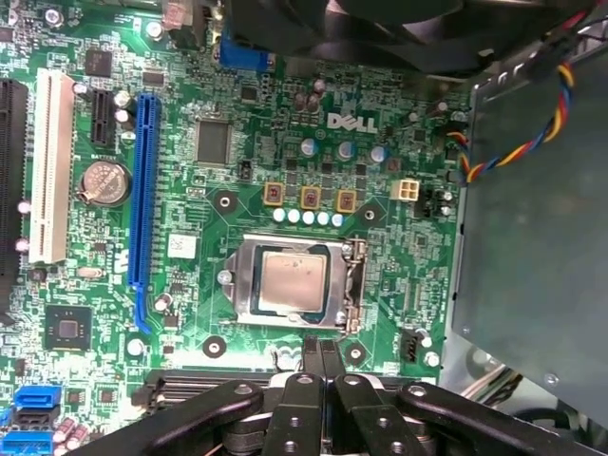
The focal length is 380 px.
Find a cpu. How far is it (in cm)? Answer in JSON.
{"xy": [292, 280], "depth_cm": 19.1}
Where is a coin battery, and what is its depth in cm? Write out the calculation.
Location: (103, 180)
Edge pixels: (81, 179), (130, 187)
Apparent size = √((130 - 81)² + (187 - 179)²) = 50 px
True size ≈ 2.3 cm
Distance = focal length · true size / apparent size = 380 · 2.3 / 50 = 17.5 cm
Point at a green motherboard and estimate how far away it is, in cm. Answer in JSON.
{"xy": [286, 143], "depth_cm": 19.3}
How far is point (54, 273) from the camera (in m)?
0.183
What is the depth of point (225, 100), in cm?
18.8
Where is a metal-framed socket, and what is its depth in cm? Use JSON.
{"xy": [249, 310], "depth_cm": 19.2}
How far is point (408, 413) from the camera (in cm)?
10.3
